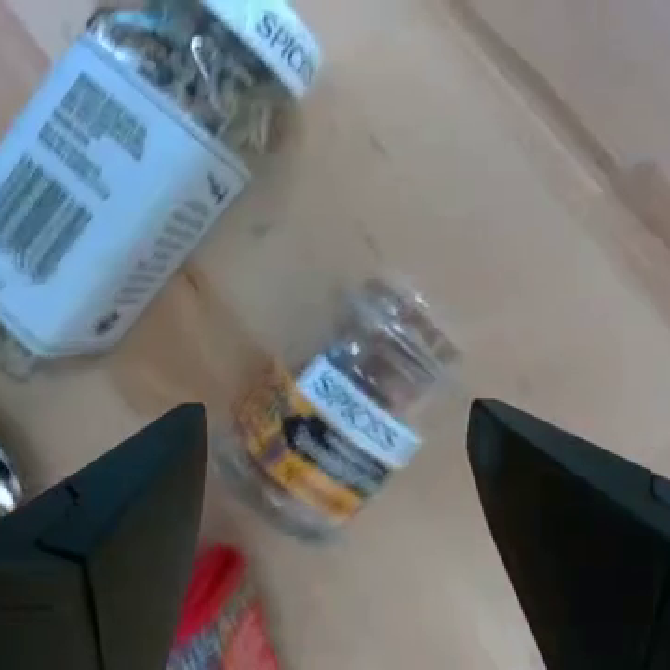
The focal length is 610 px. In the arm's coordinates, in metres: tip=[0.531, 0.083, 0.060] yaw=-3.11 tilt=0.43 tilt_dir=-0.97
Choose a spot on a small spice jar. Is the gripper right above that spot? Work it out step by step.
Small spice jar: pixel (334, 419)
Going straight down, the gripper lands at: (366, 418)
Gap right in the image ≈ -0.007 m
Gap up in the image ≈ 0.000 m
Image right, in the arm's axes = (cos(yaw), sin(yaw)) = (cos(-3.11), sin(-3.11)) = (-1.000, -0.032)
Image up, in the arm's axes = (-sin(yaw), cos(yaw)) = (0.032, -1.000)
Move = gap right × image right + gap up × image up = -0.007 × (-1.000, -0.032) + 0.000 × (0.032, -1.000) = (0.007, 0.000) m
Goal = tip + move = (0.531, 0.083) + (0.007, 0.000) = (0.538, 0.083) m
Length of the move = √(0.007² + 0.000²) = 0.007 m
Lined up (within 0.02 m)? 0.007 < 0.02, so yes
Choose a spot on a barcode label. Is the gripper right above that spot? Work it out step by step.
Barcode label: pixel (131, 170)
Going straight down, the gripper lands at: (366, 418)
Gap right in the image ≈ -0.051 m
Gap up in the image ≈ 0.055 m
Image right, in the arm's axes = (cos(yaw), sin(yaw)) = (cos(-3.11), sin(-3.11)) = (-1.000, -0.032)
Image up, in the arm's axes = (-sin(yaw), cos(yaw)) = (0.032, -1.000)
Move = gap right × image right + gap up × image up = -0.051 × (-1.000, -0.032) + 0.055 × (0.032, -1.000) = (0.053, -0.053) m
Goal = tip + move = (0.531, 0.083) + (0.053, -0.053) = (0.584, 0.030) m
Length of the move = √(0.053² + (-0.053)²) = 0.075 m
Lined up (within 0.02 m)? 0.075 ≥ 0.02, so no
